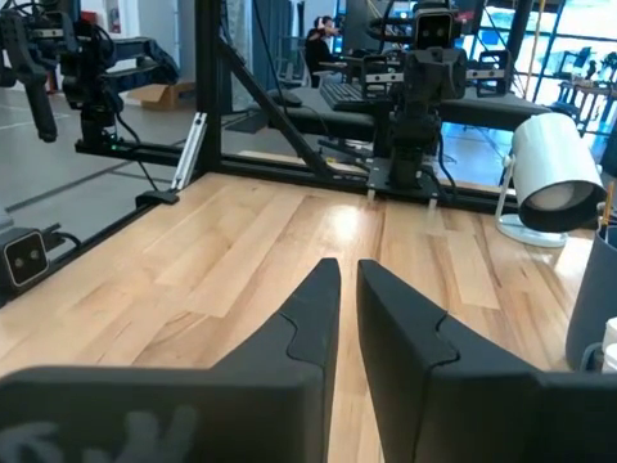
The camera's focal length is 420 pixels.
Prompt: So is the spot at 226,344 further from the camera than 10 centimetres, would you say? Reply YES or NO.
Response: YES

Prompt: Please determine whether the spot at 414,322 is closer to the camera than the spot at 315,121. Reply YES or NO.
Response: YES

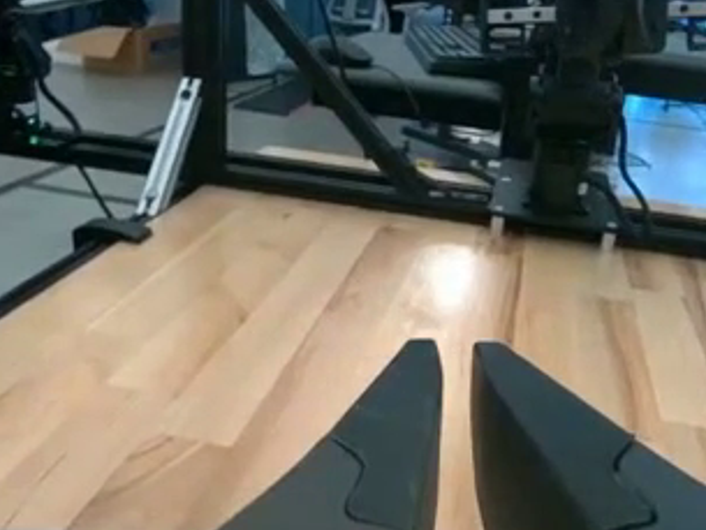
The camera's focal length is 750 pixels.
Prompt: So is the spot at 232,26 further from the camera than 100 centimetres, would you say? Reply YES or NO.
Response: NO

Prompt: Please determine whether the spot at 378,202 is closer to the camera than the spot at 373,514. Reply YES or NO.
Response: NO

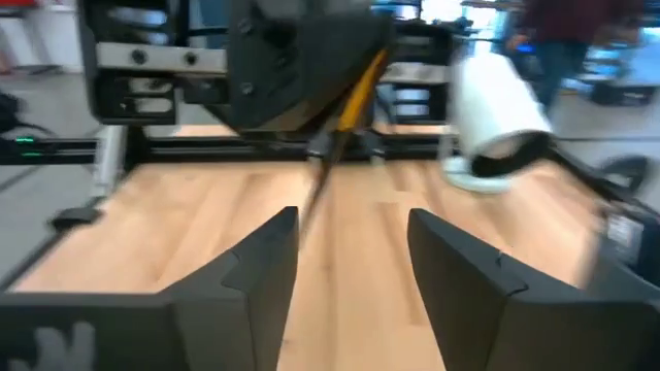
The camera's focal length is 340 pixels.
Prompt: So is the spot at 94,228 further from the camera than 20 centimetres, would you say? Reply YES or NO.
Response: YES

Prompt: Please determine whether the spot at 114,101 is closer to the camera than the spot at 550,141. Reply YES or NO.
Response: YES

